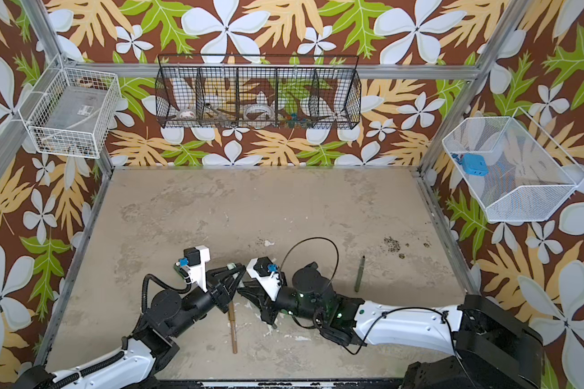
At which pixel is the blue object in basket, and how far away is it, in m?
(473, 165), 0.867 m
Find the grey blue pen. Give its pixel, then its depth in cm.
(357, 282), 94.2 cm
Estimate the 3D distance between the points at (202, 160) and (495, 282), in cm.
99.2
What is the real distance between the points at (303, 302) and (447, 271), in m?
0.58
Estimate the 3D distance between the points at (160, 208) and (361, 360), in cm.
74.7
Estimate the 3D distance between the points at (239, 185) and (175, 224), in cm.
26.5
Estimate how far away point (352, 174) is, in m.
1.21
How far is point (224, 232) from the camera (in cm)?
105.9
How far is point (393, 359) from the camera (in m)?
0.82
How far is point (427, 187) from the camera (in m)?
1.24
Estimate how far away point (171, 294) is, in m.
0.62
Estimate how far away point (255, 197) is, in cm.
114.3
